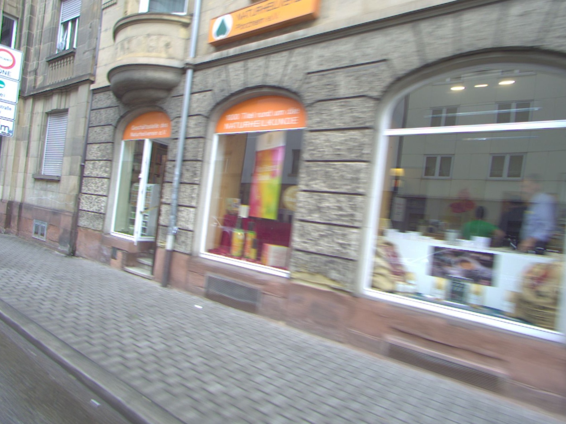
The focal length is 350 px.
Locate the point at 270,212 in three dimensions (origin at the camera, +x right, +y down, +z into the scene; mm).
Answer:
(-204, 15, 5489)

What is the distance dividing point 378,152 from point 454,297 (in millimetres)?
1850

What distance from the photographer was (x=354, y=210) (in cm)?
425

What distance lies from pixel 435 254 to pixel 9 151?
12182mm

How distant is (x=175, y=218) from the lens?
19.7ft

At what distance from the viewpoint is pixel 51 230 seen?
8787 millimetres

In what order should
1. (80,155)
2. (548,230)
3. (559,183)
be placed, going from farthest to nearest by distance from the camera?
(80,155), (559,183), (548,230)

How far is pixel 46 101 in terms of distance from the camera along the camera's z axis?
9.74 meters

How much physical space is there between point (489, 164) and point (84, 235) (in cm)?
917

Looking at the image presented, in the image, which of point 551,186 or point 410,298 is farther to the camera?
point 551,186

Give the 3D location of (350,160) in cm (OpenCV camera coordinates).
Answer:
(81, -60, 433)

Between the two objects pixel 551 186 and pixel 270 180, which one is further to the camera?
pixel 551 186

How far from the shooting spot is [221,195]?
641 centimetres

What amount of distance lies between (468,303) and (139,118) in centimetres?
678

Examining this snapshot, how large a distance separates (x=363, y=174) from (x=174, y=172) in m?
3.55

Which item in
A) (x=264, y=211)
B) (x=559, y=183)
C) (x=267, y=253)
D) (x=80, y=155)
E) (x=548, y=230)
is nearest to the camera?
(x=548, y=230)

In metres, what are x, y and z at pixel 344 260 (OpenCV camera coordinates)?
(0.74, 0.57, 4.26)

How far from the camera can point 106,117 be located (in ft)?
25.3

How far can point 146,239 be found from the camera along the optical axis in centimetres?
725

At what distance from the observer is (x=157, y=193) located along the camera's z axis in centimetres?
760

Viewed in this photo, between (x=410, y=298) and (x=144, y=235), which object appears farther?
(x=144, y=235)

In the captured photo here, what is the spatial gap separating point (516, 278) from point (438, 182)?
4.67m

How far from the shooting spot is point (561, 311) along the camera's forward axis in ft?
11.1
